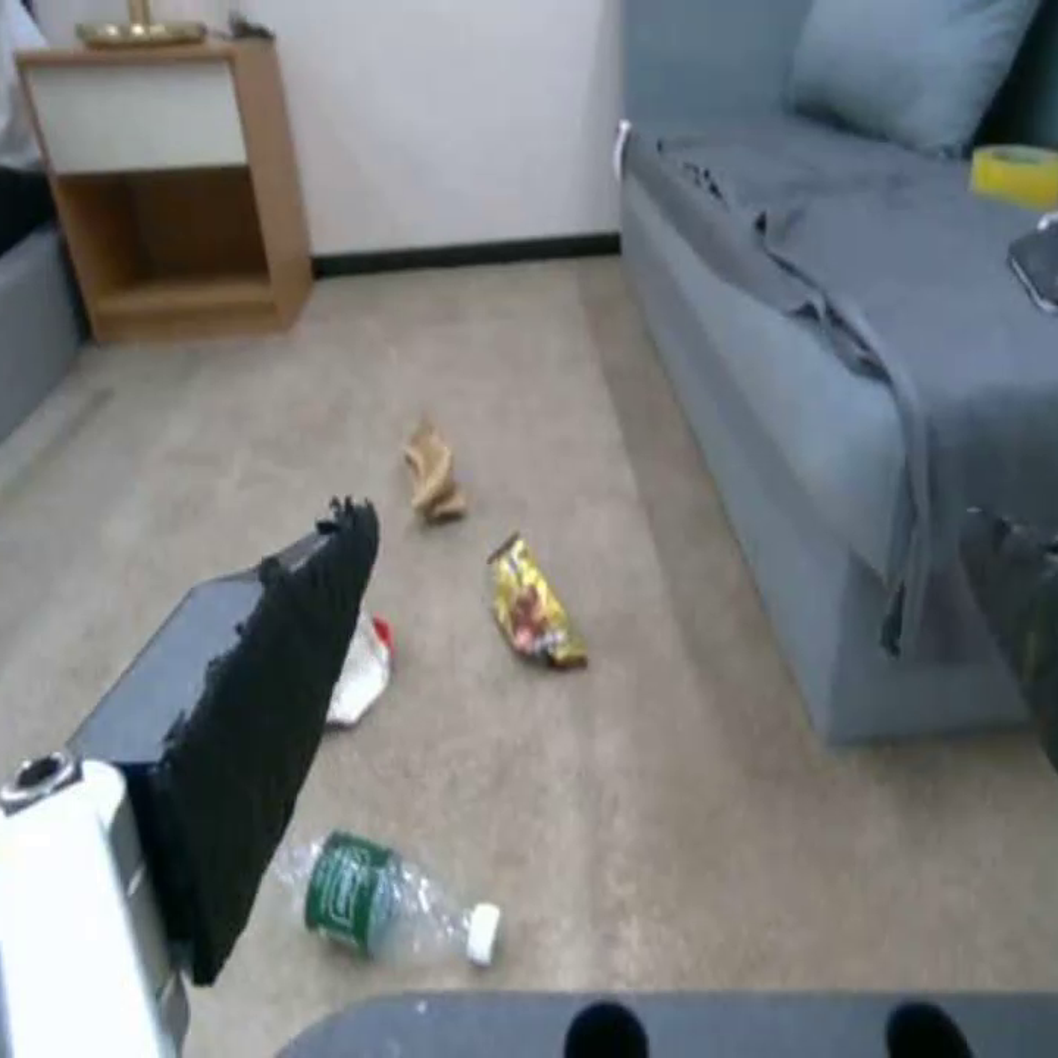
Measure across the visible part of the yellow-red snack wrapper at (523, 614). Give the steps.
Real size ~ 7.2 cm
Edge pixels: (500, 628), (555, 597)
Apparent size = sqrt((555 - 500)**2 + (628 - 597)**2) = 63 px
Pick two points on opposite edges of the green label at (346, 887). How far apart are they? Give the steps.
Real size ~ 5.7 cm
Edge pixels: (312, 873), (381, 903)
Apparent size = sqrt((381 - 312)**2 + (903 - 873)**2) = 75 px
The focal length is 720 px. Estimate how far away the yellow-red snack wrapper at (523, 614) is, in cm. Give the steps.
Depth = focal length * real size / apparent size = 720 * 7.2 / 63 = 82.3 cm
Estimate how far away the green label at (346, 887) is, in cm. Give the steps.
Depth = focal length * real size / apparent size = 720 * 5.7 / 75 = 54.7 cm
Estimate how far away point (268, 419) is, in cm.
128.3
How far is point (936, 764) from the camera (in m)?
0.702
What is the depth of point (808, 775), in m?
0.698
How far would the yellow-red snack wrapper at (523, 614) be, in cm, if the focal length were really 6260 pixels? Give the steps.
Depth = focal length * real size / apparent size = 6260 * 7.2 / 63 = 715.4 cm
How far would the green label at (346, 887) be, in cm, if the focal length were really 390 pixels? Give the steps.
Depth = focal length * real size / apparent size = 390 * 5.7 / 75 = 29.6 cm
